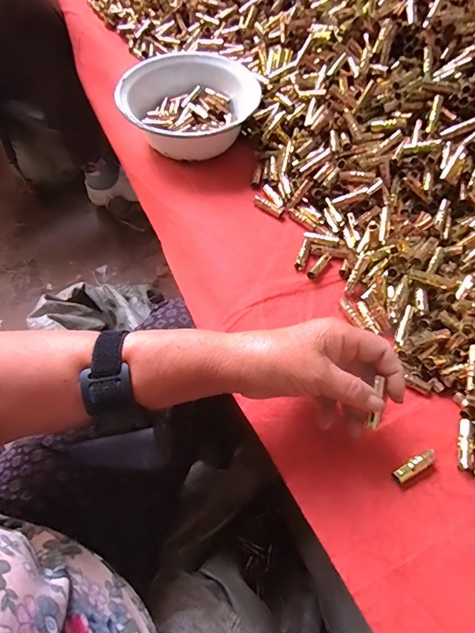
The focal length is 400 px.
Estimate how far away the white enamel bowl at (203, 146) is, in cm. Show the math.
Edges: (114, 100), (261, 100)
Physical size ≈ 19.8 cm
Size in the image = 261 - 114 = 147 px
Distance from the camera = focal length * physical size / size in the image = 400 * 19.8 / 147 = 53.9 cm
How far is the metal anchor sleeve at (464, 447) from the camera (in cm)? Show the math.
Edges: (464, 418), (464, 470)
Physical size ≈ 4.4 cm
Size in the image = 470 - 418 = 52 px
Distance from the camera = focal length * physical size / size in the image = 400 * 4.4 / 52 = 33.8 cm
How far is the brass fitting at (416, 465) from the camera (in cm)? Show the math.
Edges: (394, 481), (434, 452)
Physical size ≈ 3.9 cm
Size in the image = sqrt((434 - 394)^2 + (481 - 452)^2) = 49 px
Distance from the camera = focal length * physical size / size in the image = 400 * 3.9 / 49 = 31.8 cm
